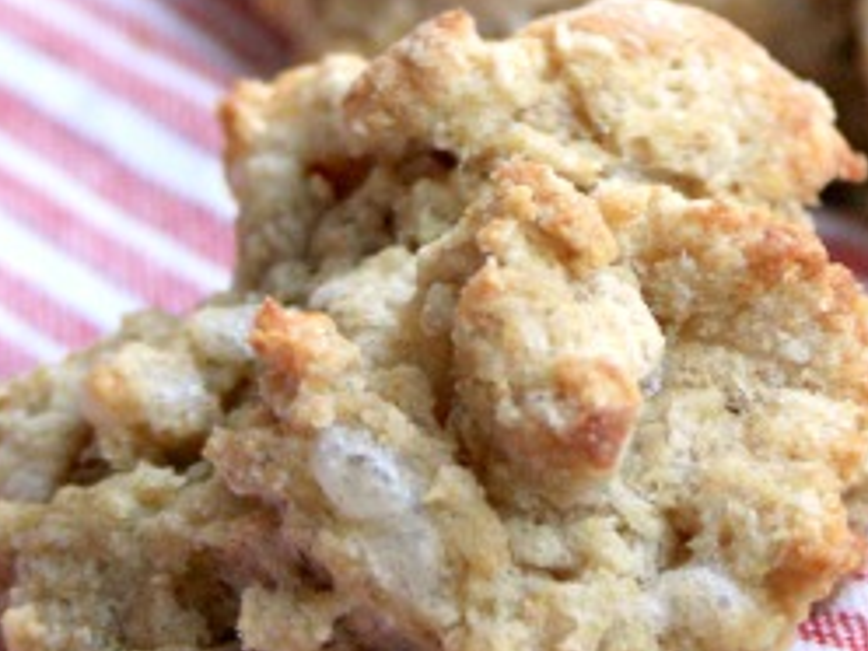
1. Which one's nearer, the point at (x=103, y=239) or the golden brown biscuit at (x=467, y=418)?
golden brown biscuit at (x=467, y=418)
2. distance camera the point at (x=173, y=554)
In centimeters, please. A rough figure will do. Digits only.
26
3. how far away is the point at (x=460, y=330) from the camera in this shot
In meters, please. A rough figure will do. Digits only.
0.26
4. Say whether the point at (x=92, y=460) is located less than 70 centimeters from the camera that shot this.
Yes
